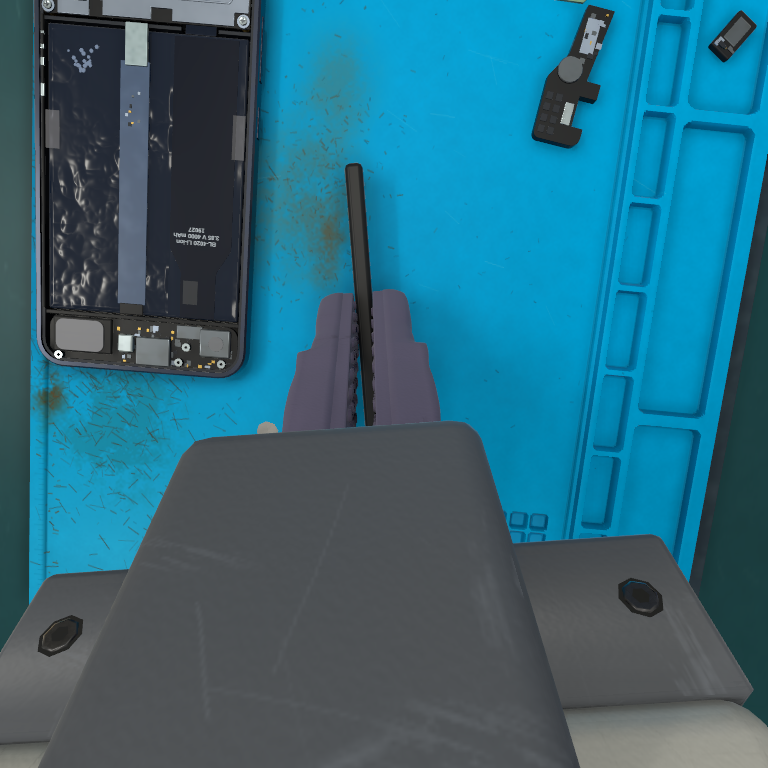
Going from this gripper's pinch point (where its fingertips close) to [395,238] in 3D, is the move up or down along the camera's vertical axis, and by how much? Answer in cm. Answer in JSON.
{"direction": "up", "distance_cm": 2.8}

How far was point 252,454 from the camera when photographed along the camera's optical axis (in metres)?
0.048

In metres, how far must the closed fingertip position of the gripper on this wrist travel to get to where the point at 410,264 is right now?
0.026

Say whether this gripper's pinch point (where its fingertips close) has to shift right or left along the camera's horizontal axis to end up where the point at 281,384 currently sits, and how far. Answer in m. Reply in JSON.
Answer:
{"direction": "left", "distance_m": 0.031}

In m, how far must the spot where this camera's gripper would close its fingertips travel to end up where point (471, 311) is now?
0.040

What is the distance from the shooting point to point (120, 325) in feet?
0.568

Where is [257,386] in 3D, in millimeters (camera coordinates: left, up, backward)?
(47, -1, -181)

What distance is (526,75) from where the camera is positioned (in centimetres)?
16.8

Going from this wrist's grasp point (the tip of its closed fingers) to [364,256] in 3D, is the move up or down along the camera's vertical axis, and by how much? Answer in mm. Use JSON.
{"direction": "up", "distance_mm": 18}

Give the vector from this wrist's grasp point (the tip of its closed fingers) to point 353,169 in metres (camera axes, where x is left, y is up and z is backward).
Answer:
(0.003, 0.046, 0.008)

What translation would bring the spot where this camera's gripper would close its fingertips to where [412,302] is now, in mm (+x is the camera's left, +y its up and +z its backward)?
(-17, 6, -10)

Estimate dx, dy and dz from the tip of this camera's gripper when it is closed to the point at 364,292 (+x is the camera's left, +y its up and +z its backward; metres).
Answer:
(0.000, 0.007, 0.003)

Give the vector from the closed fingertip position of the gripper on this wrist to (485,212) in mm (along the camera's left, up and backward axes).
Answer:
(-42, 37, -6)

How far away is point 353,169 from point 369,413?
8.0 cm

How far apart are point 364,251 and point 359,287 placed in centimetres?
1.2

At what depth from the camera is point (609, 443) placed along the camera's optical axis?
0.184 m

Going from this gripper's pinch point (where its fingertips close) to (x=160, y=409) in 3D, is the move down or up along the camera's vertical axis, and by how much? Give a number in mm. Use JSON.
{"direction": "down", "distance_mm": 33}

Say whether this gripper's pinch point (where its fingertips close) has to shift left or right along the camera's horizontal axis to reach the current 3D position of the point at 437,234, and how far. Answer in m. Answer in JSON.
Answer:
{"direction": "right", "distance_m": 0.025}

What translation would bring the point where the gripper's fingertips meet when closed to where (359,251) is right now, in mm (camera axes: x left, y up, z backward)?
(2, 20, 5)
